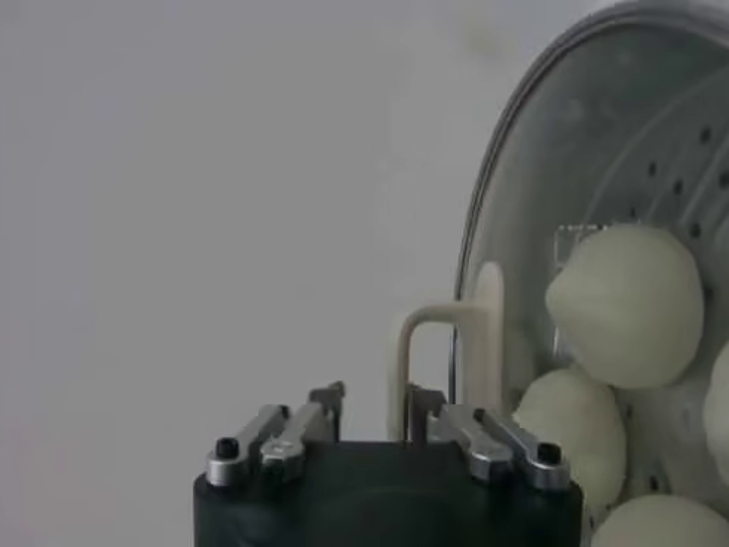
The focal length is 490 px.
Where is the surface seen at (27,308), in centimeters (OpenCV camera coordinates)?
(-35.2, 3.6, 49.8)

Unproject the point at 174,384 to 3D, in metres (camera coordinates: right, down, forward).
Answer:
(-0.200, 0.116, 0.508)

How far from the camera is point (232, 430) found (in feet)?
1.673

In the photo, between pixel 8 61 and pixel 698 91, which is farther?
pixel 8 61

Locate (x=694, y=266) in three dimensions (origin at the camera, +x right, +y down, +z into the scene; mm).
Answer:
(140, -3, 209)

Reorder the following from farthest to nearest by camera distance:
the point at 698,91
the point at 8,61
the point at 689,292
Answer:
the point at 8,61
the point at 698,91
the point at 689,292

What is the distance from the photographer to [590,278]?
21.5cm

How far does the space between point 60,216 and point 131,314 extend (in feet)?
0.415

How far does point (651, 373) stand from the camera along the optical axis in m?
0.210

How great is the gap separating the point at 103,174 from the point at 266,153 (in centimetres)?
17.0

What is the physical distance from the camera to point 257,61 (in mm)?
518

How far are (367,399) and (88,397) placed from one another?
0.292 m

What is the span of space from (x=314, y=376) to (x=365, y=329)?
2.90 inches

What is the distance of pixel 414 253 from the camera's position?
1.705 feet

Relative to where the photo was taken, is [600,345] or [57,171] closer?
[600,345]

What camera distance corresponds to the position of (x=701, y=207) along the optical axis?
22.8 centimetres

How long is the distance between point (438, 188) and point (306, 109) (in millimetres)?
163

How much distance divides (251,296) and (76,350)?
19.1 centimetres

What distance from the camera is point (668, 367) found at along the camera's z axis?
20.7 centimetres

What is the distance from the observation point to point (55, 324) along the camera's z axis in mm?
500

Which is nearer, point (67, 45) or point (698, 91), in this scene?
point (698, 91)

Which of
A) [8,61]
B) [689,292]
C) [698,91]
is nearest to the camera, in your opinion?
[689,292]

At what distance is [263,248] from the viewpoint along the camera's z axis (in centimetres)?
51.4
